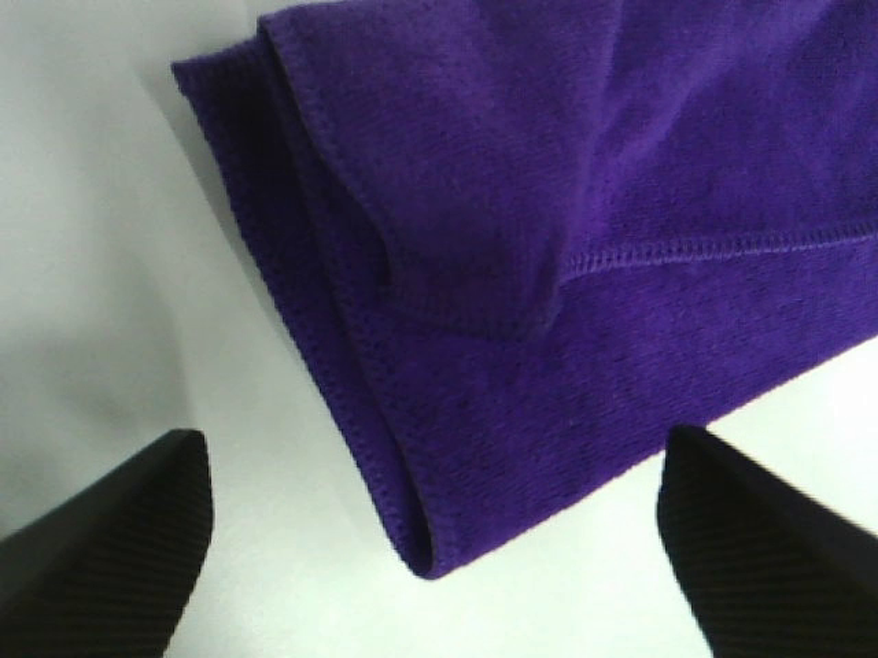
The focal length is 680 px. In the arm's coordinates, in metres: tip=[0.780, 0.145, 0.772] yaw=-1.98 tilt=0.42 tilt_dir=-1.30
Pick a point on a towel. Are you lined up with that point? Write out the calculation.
Towel: pixel (549, 246)
Going straight down, the gripper lands at: (384, 424)
Error right in the image ≈ 0.034 m
Error up in the image ≈ 0.041 m
Image right, in the arm's axes = (cos(yaw), sin(yaw)) = (cos(-1.98), sin(-1.98)) = (-0.398, -0.917)
Image up, in the arm's axes = (-sin(yaw), cos(yaw)) = (0.917, -0.398)
Move = error right × image right + error up × image up = 0.034 × (-0.398, -0.917) + 0.041 × (0.917, -0.398) = (0.024, -0.047) m
Target = tip + move = (0.780, 0.145) + (0.024, -0.047) = (0.804, 0.098) m
Length of the move = √(0.024² + (-0.047)²) = 0.053 m
Lined up (within 0.02 m)? 0.053 ≥ 0.02, so no
